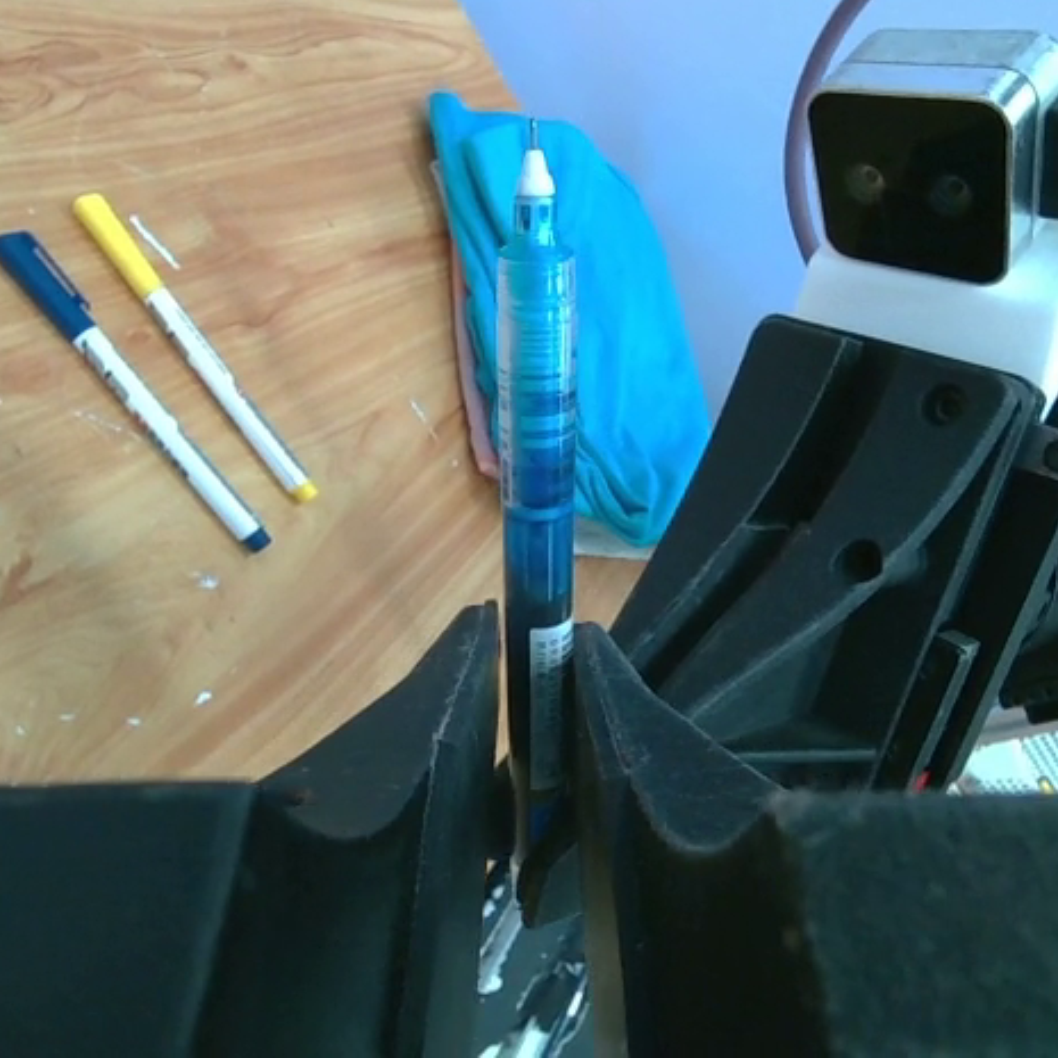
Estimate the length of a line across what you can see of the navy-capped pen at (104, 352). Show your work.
Actual span ~ 14.0 cm
Edge pixels: (3, 234), (268, 543)
Span in the image = sqrt((268 - 3)**2 + (543 - 234)**2) = 407 px
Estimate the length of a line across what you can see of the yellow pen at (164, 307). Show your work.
Actual span ~ 14.1 cm
Edge pixels: (82, 196), (306, 500)
Span in the image = sqrt((306 - 82)**2 + (500 - 196)**2) = 378 px
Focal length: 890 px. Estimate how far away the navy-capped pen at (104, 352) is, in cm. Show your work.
Distance = focal length * actual span / span in the image = 890 * 14.0 / 407 = 30.6 cm
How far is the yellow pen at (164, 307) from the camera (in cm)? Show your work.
Distance = focal length * actual span / span in the image = 890 * 14.1 / 378 = 33.2 cm
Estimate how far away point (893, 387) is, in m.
0.17
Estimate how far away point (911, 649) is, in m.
0.17
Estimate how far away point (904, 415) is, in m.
0.16
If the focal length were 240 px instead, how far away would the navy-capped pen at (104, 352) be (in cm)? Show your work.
Distance = focal length * actual span / span in the image = 240 * 14.0 / 407 = 8.3 cm
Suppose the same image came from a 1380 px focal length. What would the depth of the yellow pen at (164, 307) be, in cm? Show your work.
Distance = focal length * actual span / span in the image = 1380 * 14.1 / 378 = 51.5 cm
